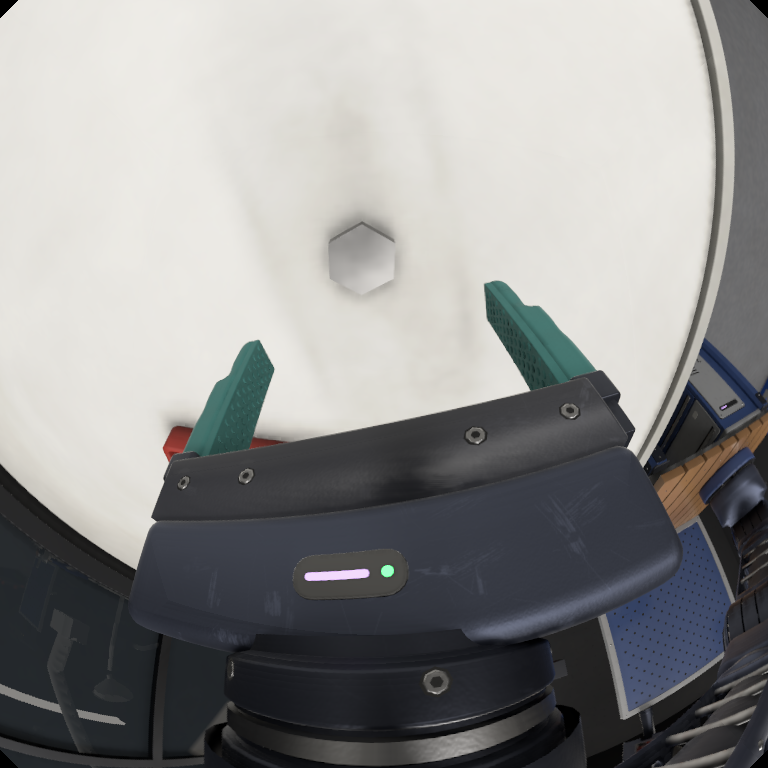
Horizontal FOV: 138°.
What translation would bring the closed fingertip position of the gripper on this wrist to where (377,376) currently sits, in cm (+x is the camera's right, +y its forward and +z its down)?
(0.0, 12.7, 2.1)

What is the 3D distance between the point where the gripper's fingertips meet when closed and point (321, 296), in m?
0.094

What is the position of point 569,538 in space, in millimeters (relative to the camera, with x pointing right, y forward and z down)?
(28, 39, 23)

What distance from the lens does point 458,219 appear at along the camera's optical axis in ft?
0.635

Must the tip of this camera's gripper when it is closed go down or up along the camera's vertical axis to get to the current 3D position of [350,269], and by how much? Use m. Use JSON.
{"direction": "up", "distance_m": 0.049}

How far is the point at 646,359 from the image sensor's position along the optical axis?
0.280 meters

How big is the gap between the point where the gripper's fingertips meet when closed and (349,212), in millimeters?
95

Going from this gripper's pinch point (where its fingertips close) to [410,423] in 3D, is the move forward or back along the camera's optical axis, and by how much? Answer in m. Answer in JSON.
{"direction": "back", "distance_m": 0.084}

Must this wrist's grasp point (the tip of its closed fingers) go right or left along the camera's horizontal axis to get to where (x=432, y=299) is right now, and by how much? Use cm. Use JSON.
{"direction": "right", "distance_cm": 4.2}

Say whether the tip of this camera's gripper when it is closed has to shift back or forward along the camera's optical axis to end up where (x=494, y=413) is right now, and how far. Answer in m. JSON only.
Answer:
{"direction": "back", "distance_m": 0.087}

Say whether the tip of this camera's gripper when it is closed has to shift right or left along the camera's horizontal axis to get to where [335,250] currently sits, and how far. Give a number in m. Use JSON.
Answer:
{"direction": "left", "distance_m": 0.026}

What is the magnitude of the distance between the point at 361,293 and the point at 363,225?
48 mm

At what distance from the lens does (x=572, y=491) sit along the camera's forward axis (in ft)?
0.146

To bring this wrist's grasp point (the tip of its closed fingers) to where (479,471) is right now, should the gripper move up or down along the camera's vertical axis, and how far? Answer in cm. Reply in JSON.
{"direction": "down", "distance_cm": 4.3}

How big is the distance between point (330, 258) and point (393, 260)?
41mm

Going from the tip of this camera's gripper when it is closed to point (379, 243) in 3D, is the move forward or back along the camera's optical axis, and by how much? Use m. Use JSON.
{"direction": "forward", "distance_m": 0.042}

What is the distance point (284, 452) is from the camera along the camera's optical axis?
6.9 centimetres

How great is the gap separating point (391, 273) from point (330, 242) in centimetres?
4.6

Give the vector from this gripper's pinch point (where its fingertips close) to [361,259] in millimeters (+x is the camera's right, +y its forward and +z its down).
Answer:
(-9, 48, -54)

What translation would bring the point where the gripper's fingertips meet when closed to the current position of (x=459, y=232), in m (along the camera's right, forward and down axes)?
(0.058, 0.050, -0.077)
